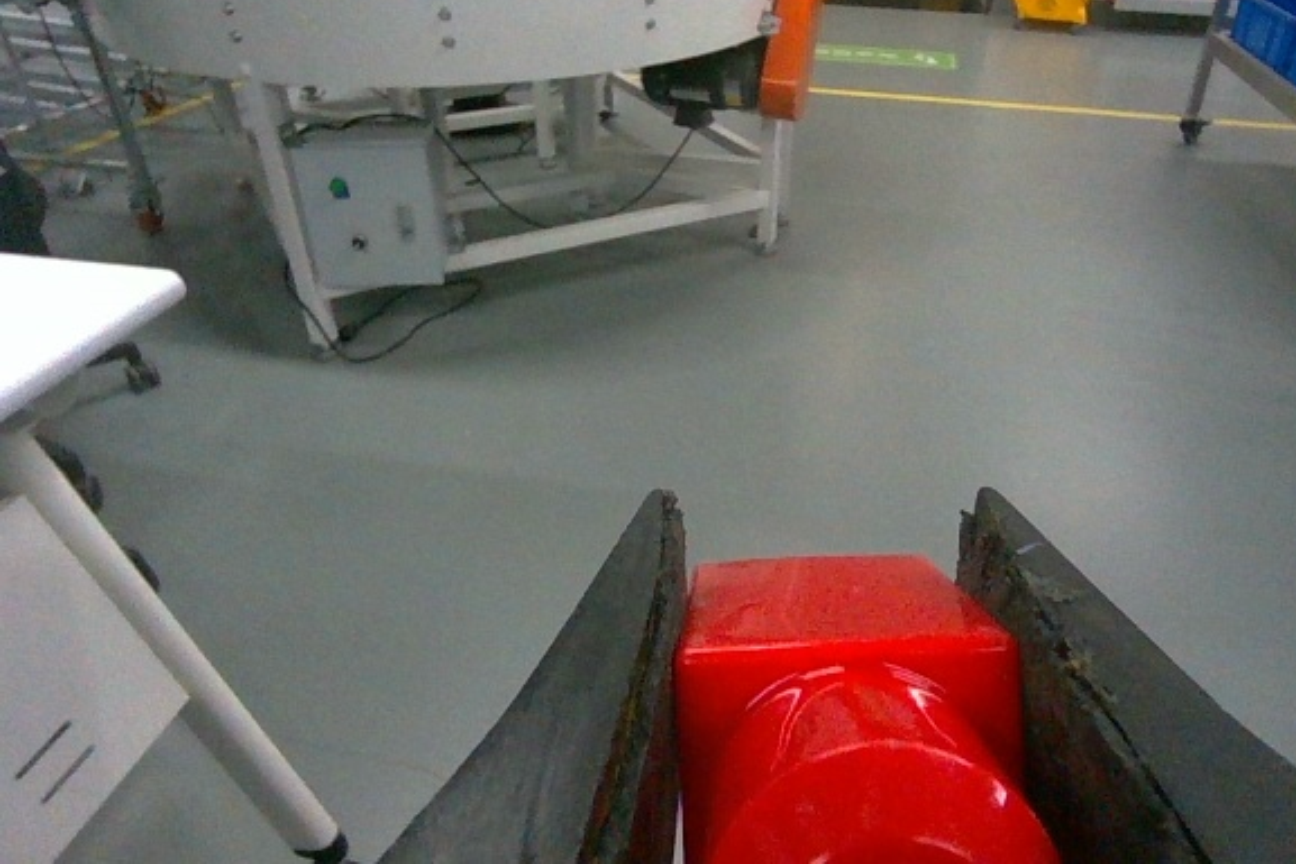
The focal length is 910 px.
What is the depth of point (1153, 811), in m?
0.064
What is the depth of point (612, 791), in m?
0.067
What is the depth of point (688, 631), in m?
0.083
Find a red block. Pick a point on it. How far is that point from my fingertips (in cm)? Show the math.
Where the fingertips would meet: pixel (810, 553), depth ≈ 10.1 cm
Red block: pixel (845, 683), depth ≈ 7.6 cm
Forward = object depth - fingertip depth = 7.6 - 10.1 = -2.5 cm
Right of the fingertips ≈ 0.1 cm
Down from the fingertips ≈ 0.5 cm
Straight-line distance = √(forward² + right² + down²) = √((-2.5)² + 0.1² + 0.5²) = 2.6 cm
